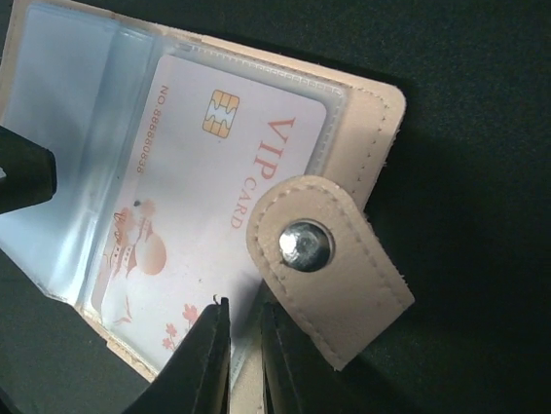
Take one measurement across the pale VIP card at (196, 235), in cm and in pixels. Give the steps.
Physical span ≈ 8.9 cm
Edge pixels: (155, 368), (245, 79)
Span in pixels = sqrt((245 - 155)^2 + (368 - 79)^2) = 303 px
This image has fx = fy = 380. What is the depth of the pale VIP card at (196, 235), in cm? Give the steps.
Depth = focal length * physical span / span in pixels = 380 * 8.9 / 303 = 11.2 cm
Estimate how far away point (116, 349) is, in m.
0.126
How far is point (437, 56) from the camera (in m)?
0.081
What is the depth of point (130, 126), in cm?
12.2
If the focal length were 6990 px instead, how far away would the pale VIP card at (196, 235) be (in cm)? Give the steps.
Depth = focal length * physical span / span in pixels = 6990 * 8.9 / 303 = 205.3 cm
